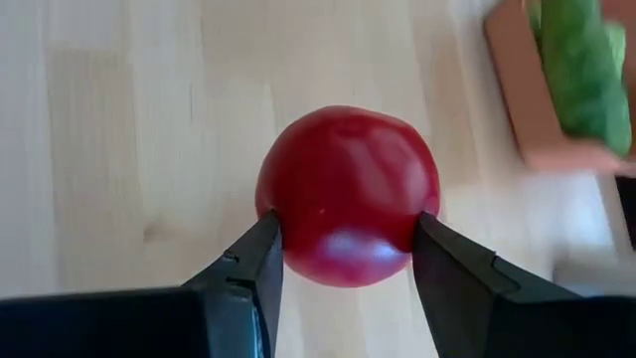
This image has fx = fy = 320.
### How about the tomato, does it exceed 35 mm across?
Yes

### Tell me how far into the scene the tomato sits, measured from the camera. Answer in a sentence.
It's 97 mm away.

